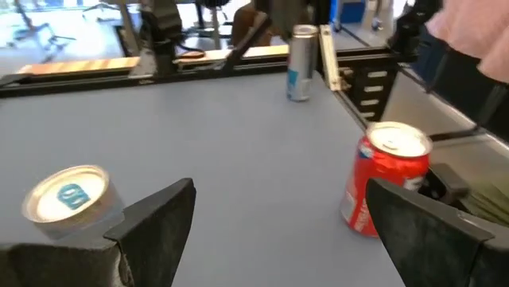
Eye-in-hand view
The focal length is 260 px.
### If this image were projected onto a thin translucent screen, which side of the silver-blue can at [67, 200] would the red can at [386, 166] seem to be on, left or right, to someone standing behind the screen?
left

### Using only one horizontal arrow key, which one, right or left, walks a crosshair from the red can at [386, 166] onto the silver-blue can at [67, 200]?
left

